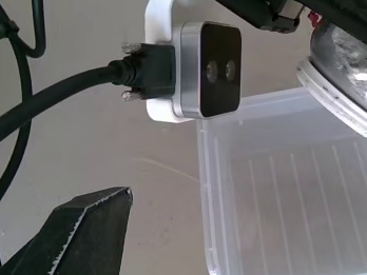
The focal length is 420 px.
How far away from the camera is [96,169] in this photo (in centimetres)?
30.0

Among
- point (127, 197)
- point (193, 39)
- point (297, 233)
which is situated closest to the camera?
point (127, 197)

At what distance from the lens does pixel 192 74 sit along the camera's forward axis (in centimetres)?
15.5

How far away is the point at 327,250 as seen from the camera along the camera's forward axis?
0.225 metres

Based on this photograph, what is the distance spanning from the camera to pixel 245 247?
0.241 m

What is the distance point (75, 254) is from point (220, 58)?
0.367 feet

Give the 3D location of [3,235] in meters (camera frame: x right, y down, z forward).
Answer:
(-0.119, 0.066, 0.287)

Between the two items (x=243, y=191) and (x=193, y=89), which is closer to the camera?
(x=193, y=89)

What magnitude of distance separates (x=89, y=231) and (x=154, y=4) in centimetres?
10.6

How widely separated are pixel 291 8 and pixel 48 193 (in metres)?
0.213

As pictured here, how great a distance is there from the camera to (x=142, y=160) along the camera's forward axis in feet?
0.962

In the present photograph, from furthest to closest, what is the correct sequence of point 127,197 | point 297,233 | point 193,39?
1. point 297,233
2. point 193,39
3. point 127,197

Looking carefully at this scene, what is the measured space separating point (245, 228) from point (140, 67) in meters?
0.137

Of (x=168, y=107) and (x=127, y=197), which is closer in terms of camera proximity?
(x=127, y=197)

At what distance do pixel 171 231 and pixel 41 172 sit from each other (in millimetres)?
112

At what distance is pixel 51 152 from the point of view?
0.319 meters

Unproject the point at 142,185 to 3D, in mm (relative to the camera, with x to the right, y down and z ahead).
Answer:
(-27, 32, 282)

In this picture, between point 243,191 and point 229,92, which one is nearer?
point 229,92

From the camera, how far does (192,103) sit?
0.158 metres

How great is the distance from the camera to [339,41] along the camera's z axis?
135mm

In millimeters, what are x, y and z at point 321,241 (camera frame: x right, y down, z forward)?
(79, 59, 229)

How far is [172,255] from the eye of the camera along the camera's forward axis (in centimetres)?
24.9

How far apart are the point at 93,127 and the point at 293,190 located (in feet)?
0.514
